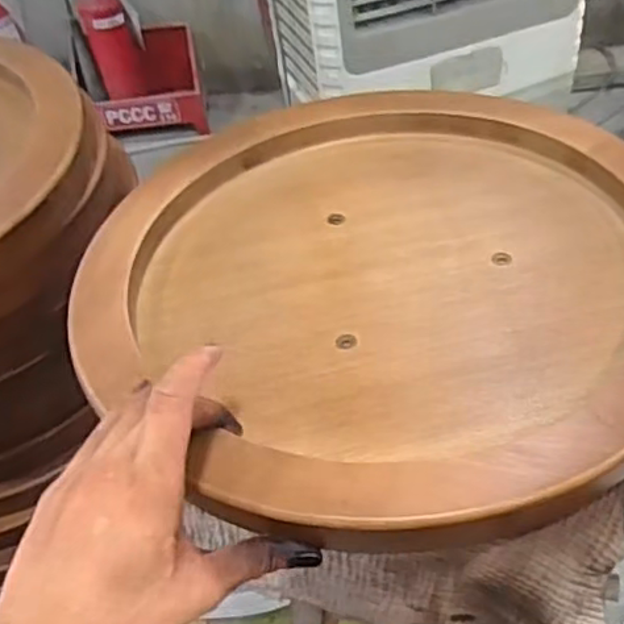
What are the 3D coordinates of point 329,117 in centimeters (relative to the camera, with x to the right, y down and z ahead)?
(1.9, -16.4, 66.4)

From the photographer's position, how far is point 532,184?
56.9cm

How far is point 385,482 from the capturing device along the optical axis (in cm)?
36.9

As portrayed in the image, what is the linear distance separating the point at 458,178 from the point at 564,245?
0.109 meters

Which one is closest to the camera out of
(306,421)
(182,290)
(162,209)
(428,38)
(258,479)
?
(258,479)

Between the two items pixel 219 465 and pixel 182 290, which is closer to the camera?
pixel 219 465

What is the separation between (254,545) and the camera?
0.374 metres

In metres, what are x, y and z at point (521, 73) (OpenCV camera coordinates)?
(0.583, -0.645, 2.059)

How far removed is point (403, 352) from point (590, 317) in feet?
0.402

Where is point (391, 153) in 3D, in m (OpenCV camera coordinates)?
(0.068, -0.127, 0.619)

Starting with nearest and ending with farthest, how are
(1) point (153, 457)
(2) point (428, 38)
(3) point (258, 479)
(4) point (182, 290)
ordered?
1. (1) point (153, 457)
2. (3) point (258, 479)
3. (4) point (182, 290)
4. (2) point (428, 38)

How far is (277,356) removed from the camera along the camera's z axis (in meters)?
0.475

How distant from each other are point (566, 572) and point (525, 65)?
1913 mm

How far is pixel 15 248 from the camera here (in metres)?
0.585

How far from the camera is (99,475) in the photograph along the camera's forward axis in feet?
1.144

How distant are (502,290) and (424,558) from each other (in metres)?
0.188

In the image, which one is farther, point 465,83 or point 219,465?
point 465,83

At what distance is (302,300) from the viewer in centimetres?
51.3

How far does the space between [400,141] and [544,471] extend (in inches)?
13.61

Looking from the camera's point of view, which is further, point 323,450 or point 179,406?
point 323,450

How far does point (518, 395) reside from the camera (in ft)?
1.399

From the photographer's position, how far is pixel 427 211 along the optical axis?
1.845ft

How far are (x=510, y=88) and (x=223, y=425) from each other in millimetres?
1880
